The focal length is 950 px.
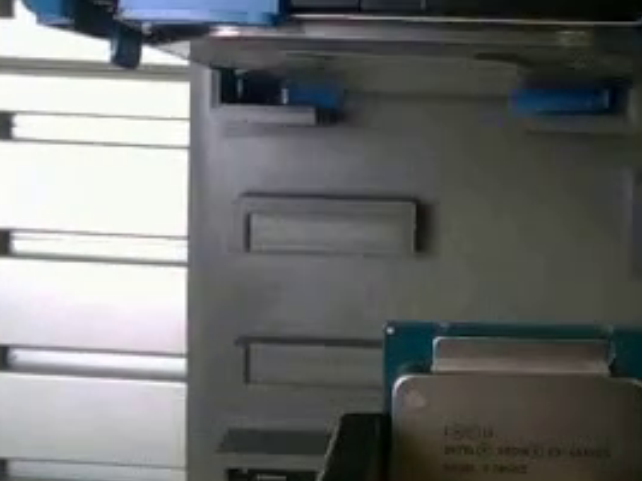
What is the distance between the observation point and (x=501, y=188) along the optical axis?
0.30 m

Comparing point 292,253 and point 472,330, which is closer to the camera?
point 472,330

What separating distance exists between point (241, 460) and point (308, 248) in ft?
0.22

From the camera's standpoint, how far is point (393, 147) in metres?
0.30

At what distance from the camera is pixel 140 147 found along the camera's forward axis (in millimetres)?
323

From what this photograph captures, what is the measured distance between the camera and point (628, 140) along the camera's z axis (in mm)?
291

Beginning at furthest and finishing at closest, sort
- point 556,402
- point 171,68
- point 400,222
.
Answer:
point 171,68 → point 400,222 → point 556,402

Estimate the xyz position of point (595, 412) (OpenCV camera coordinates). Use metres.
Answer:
(0.040, 0.025, 0.137)

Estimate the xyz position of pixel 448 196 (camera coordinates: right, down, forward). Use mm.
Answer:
(41, -14, 302)

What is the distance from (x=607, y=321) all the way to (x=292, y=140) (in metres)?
0.12

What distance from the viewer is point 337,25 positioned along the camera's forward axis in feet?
0.51

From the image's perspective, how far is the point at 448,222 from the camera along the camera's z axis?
0.30 metres

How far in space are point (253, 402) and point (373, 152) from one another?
9.1 centimetres

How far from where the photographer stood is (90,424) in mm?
338

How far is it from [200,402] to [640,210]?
6.13 inches

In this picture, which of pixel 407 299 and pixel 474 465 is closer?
pixel 474 465

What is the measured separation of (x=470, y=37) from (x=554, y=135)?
0.15 metres

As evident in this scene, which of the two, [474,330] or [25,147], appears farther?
[25,147]

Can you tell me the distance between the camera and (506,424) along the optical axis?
0.14 meters

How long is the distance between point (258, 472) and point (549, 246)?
0.12 m

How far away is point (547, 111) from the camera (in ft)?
0.94

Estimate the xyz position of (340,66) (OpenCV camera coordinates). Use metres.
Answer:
(0.006, -0.051, 0.275)

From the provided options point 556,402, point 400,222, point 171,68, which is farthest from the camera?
point 171,68
